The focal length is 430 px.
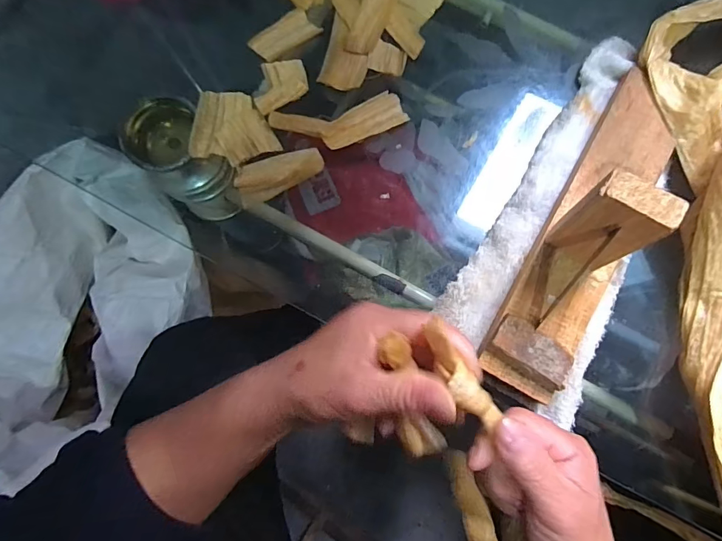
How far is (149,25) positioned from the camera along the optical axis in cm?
52.3

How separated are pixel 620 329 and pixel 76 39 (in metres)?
0.80

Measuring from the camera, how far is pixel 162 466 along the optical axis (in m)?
0.28

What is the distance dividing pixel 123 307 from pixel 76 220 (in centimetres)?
17.9

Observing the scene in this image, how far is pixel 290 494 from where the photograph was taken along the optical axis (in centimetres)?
72.3

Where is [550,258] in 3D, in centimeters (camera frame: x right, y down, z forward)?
(14.5, -0.9, 31.8)

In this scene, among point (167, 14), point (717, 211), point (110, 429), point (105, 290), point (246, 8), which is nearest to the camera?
point (717, 211)

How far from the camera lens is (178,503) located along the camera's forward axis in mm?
289

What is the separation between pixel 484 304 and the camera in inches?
13.13

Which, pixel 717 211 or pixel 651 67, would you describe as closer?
pixel 717 211

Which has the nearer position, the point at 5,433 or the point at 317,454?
the point at 5,433

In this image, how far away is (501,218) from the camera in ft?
1.12

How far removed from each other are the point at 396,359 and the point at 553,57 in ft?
1.02

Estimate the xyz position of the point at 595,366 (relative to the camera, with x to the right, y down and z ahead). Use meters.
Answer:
(0.372, 0.152, 0.657)

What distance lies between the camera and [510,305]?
0.31 metres

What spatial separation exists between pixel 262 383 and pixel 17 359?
0.41m

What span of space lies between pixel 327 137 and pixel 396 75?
8.8 cm

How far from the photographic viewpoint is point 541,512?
231mm

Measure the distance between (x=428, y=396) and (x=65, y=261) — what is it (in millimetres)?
494

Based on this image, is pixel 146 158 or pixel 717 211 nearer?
pixel 717 211

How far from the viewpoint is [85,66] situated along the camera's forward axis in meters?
0.50

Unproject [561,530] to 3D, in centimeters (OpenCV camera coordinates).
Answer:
(11.0, 14.2, 22.7)

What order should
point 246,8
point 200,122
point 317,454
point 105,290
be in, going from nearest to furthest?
point 200,122 < point 105,290 < point 246,8 < point 317,454
